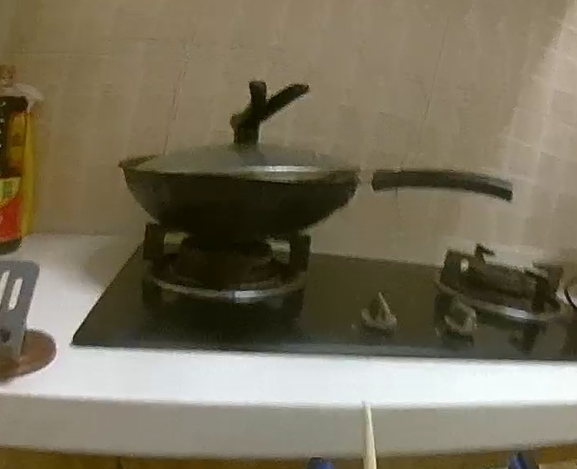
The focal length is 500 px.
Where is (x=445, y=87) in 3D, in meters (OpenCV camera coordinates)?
(0.287, -0.299, 0.922)

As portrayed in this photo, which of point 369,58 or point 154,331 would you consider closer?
point 154,331

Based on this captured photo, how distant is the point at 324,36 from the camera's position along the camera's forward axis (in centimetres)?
88.1

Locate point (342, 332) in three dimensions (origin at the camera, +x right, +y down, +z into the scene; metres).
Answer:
(0.056, 0.101, 0.506)

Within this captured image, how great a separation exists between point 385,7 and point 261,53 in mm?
243

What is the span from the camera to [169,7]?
83.8 cm

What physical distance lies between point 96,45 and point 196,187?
1.683 feet

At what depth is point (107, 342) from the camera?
427mm

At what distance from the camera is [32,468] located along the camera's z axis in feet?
1.164

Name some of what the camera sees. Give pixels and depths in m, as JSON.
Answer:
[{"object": "bench", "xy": [294, 389], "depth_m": 0.384}, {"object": "lidded wok", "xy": [241, 185], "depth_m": 0.518}]

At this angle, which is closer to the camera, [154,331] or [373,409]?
[373,409]

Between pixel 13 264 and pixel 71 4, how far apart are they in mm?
644

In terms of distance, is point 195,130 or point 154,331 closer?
point 154,331

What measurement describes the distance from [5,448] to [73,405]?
0.090m

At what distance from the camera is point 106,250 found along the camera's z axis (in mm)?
771

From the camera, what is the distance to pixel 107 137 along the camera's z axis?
0.870 metres

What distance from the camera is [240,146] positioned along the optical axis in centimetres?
62.0

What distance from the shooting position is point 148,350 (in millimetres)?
428
